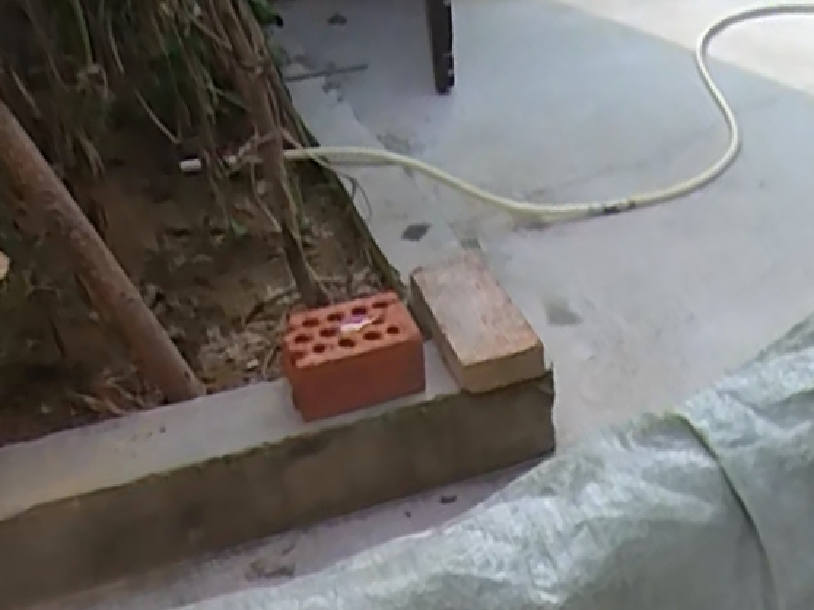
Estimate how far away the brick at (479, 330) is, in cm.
112.8
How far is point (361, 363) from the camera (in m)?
1.012
